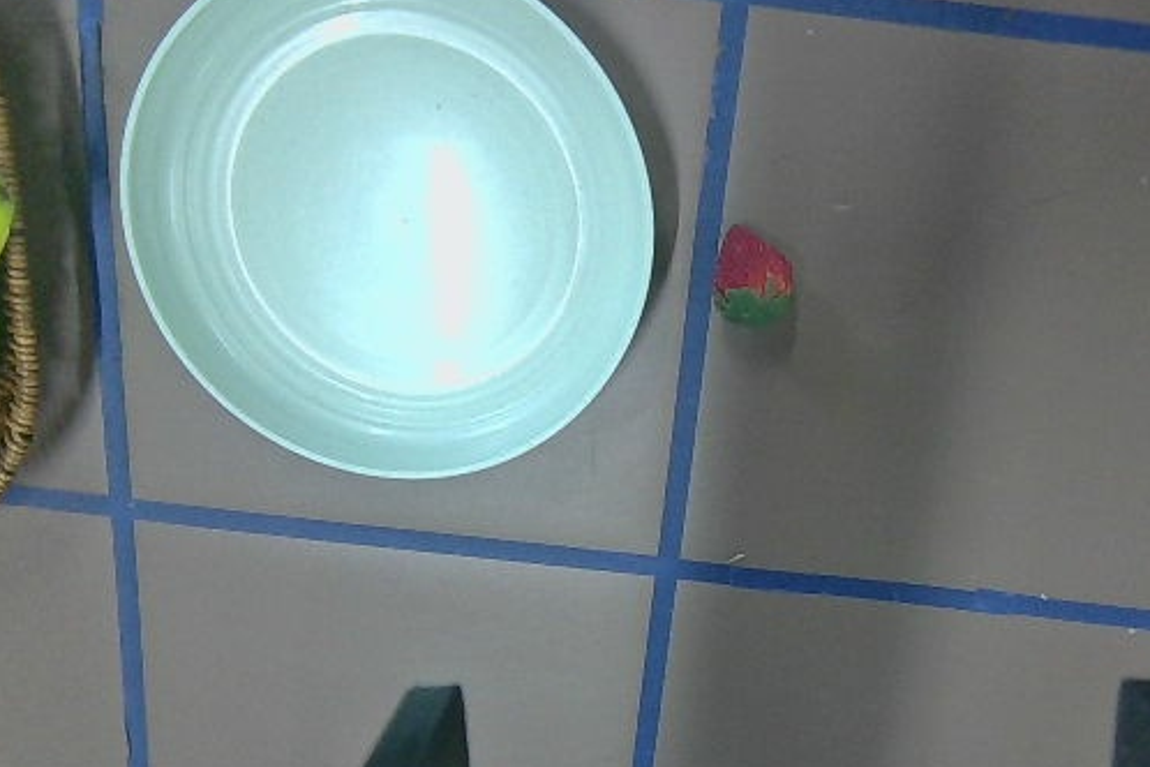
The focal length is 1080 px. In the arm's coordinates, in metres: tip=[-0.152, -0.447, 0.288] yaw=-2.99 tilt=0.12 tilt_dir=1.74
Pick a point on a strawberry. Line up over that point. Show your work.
Strawberry: pixel (751, 278)
Spot straight below the gripper: (754, 323)
Gap right in the image ≈ -0.001 m
Gap up in the image ≈ 0.017 m
Image right, in the arm's axes = (cos(yaw), sin(yaw)) = (cos(-2.99), sin(-2.99)) = (-0.989, -0.151)
Image up, in the arm's axes = (-sin(yaw), cos(yaw)) = (0.151, -0.989)
Move = gap right × image right + gap up × image up = -0.001 × (-0.989, -0.151) + 0.017 × (0.151, -0.989) = (0.004, -0.017) m
New position = tip + move = (-0.152, -0.447) + (0.004, -0.017) = (-0.148, -0.464) m
Length of the move = √(0.004² + (-0.017)²) = 0.017 m
Already lined up (within 0.02 m)? 0.017 < 0.02, so yes
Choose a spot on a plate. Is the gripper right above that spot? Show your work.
Plate: pixel (386, 192)
Spot straight below the gripper: (754, 323)
Gap right in the image ≈ -0.140 m
Gap up in the image ≈ 0.049 m
Image right, in the arm's axes = (cos(yaw), sin(yaw)) = (cos(-2.99), sin(-2.99)) = (-0.989, -0.151)
Image up, in the arm's axes = (-sin(yaw), cos(yaw)) = (0.151, -0.989)
Move = gap right × image right + gap up × image up = -0.140 × (-0.989, -0.151) + 0.049 × (0.151, -0.989) = (0.146, -0.027) m
New position = tip + move = (-0.152, -0.447) + (0.146, -0.027) = (-0.006, -0.474) m
Length of the move = √(0.146² + (-0.027)²) = 0.148 m
Lined up (within 0.02 m)? 0.148 ≥ 0.02, so no
